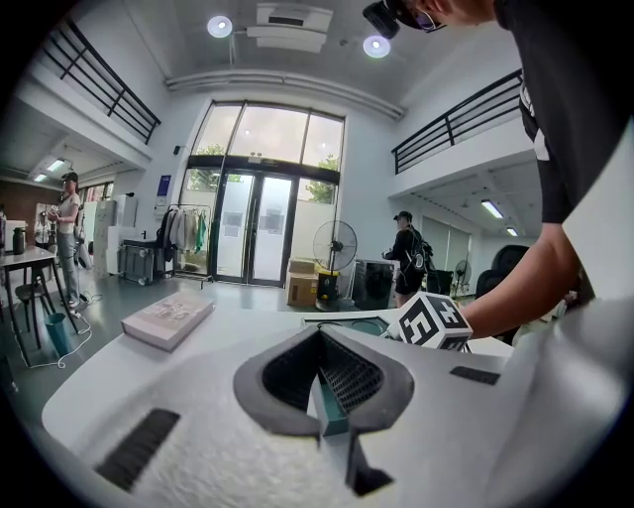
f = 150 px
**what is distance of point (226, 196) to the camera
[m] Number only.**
2.86

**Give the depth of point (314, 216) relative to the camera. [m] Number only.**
3.33

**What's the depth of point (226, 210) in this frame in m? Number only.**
2.89

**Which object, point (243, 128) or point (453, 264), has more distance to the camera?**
point (453, 264)

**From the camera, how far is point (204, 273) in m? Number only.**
2.92

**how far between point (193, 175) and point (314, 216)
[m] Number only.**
3.01

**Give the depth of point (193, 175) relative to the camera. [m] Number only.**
2.62

